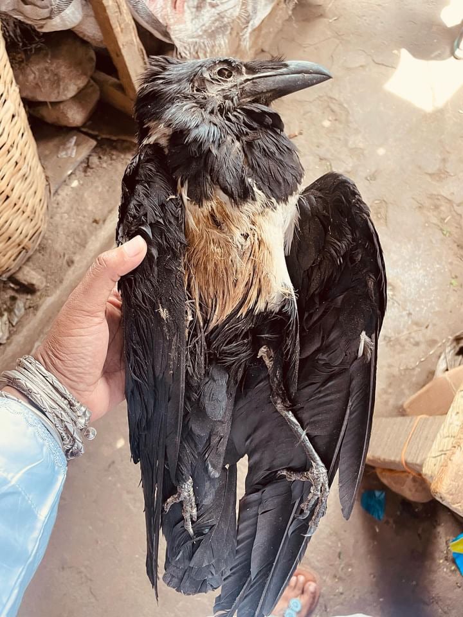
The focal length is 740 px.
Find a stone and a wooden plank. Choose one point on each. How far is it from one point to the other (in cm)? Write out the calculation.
Stone: at (55, 68), depth: about 146.1 cm
Wooden plank: at (397, 439), depth: about 136.4 cm
Gap across the image: about 97.3 cm
Depth gap = 146.1 - 136.4 = 9.7 cm
Total distance = sqrt(gap across the image^2 + depth gap^2) = sqrt(97.3^2 + 9.7^2) = 97.8 cm
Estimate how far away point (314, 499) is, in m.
1.03
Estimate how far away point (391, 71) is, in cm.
183.3
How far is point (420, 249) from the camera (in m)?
1.67
